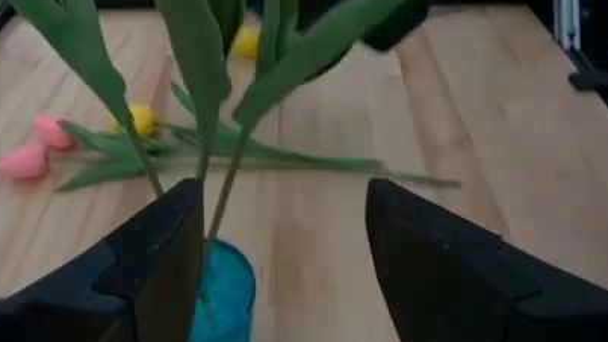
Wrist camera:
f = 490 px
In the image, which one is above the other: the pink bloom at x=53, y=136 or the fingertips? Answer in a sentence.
In the image, the pink bloom at x=53, y=136 is above the fingertips.
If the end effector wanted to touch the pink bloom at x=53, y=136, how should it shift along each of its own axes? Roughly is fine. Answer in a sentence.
In the end effector's frame, the offset from the fingertips to the pink bloom at x=53, y=136 is 0.20m left, 0.12m down and 0.34m forward.
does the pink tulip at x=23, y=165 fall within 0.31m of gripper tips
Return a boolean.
false
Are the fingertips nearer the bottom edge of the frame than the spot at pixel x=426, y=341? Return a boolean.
False.
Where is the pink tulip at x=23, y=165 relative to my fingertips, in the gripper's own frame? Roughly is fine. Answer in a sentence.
Using the gripper's own axes, the move from the fingertips to the pink tulip at x=23, y=165 is 0.22m left, 0.14m down and 0.31m forward.
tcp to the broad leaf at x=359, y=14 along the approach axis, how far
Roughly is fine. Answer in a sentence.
The approach-axis offset between the TCP and the broad leaf at x=359, y=14 is 0.11m.
